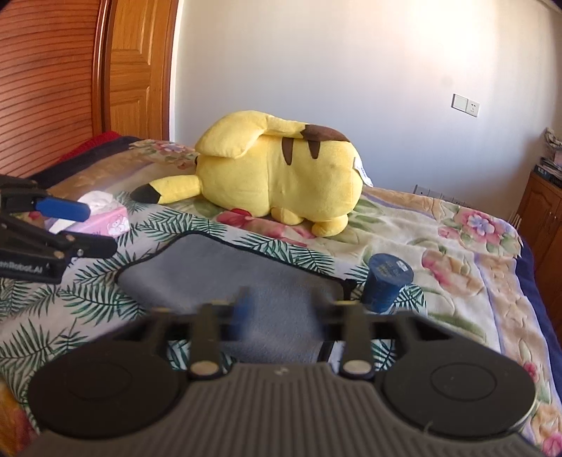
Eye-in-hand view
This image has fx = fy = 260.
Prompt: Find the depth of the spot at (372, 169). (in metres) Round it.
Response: 1.40

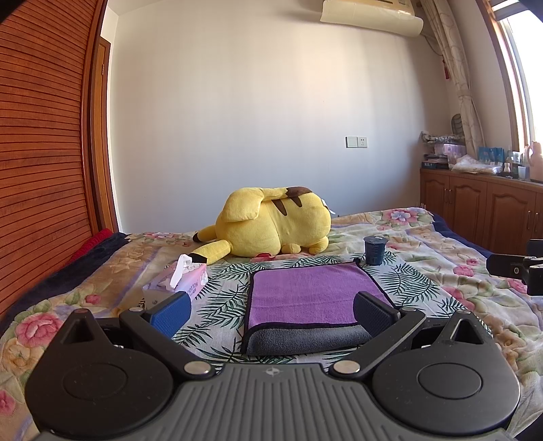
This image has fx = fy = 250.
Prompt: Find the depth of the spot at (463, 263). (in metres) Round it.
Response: 0.60

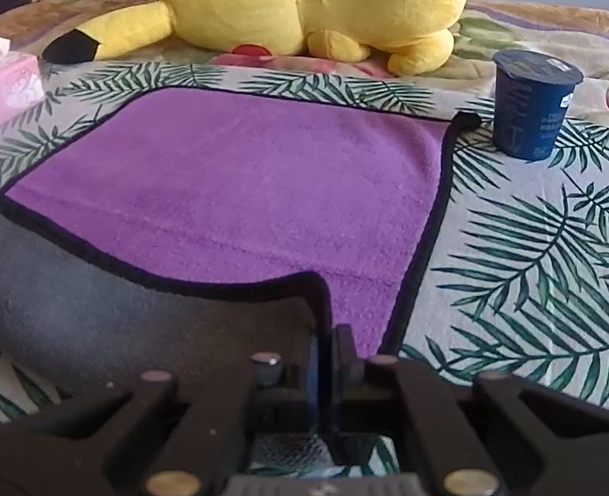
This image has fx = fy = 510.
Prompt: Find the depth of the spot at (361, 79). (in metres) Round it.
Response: 0.43

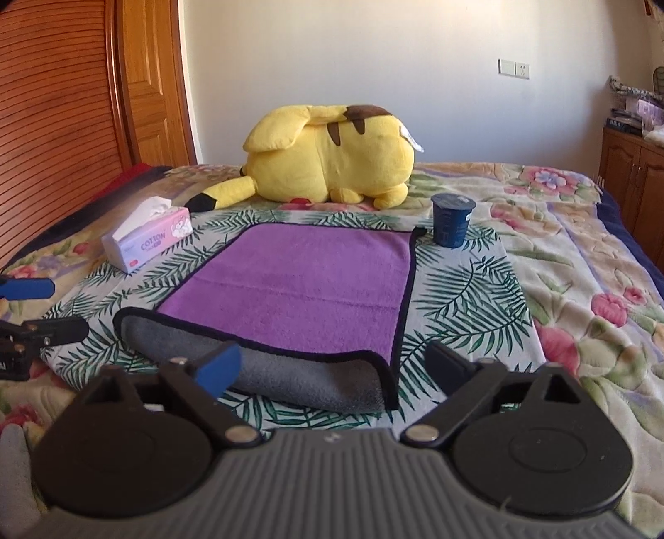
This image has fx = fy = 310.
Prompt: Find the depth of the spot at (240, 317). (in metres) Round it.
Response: 0.31

